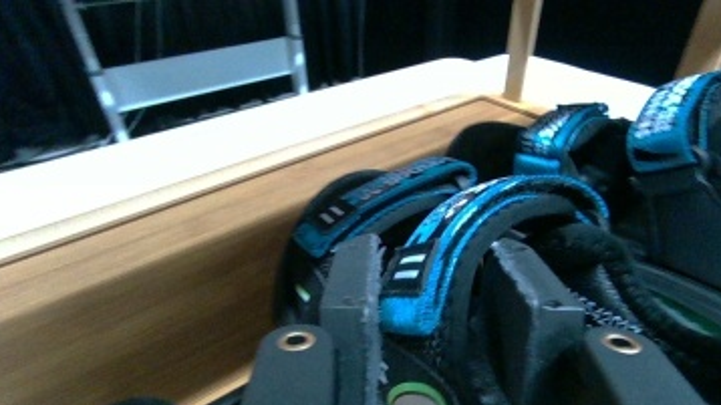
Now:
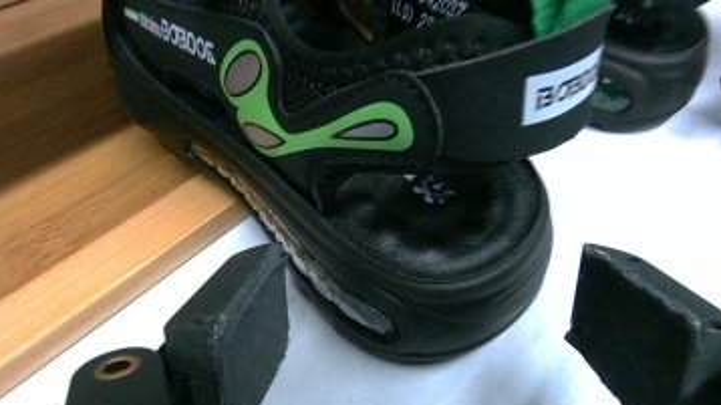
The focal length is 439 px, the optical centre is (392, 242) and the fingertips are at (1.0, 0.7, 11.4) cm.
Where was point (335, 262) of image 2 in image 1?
out of view
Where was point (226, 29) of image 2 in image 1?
[405, 363]
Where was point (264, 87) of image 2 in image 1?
out of view
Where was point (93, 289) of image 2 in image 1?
out of view
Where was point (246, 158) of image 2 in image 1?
out of view
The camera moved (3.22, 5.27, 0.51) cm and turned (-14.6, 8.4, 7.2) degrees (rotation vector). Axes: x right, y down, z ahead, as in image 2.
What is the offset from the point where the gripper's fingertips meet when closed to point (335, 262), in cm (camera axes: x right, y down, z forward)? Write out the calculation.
Match in image 1: out of view, so can't triangulate
Depth ≈ 11.2 cm
Right of the camera = (x − centre x) × depth / focal length = (335 − 392) × 11.2 / 439 = -1.5 cm
Down from the camera = (y − centre y) × depth / focal length = (262 − 242) × 11.2 / 439 = 0.5 cm
From the fingertips = (right, down, depth) − fingertips = (-1.5, 0.5, 11.2) − (1.0, 0.7, 11.4) = (-2.5, -0.2, -0.2) cm
Would the fingertips close on that exact spot? maybe
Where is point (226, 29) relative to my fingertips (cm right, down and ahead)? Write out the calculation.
Match in image 1: (405, 363)
Lens distortion: small
Corrected for the turn = (405, 363) rotated by (14.6, -8.4, -7.2) degrees = (349, 250)
Disparity in y = 250 − 29 = 221 px
Pixels from centre = 250 − 242 = 8 px
Depth = (focal length × move down − pixels from centre × move ahead) / disparity = (439 × 5.27 − 8 × 0.51) / 221 = (2313.53 − 4.08) / 221 = 2309.45 / 221 = 10.4 cm
Right of the camera = (x − centre x) × depth / focal length = (226 − 392) × 10.4 / 439 = -3.9 cm
Down from the camera = (y − centre y) × depth / focal length = (29 − 242) × 10.4 / 439 = -5.0 cm
From the fingertips = (right, down, depth) − fingertips = (-3.9, -5.0, 10.4) − (1.0, 0.7, 11.4) = (-4.9, -5.7, -1.0) cm
Would the fingertips close on that exact spot? no
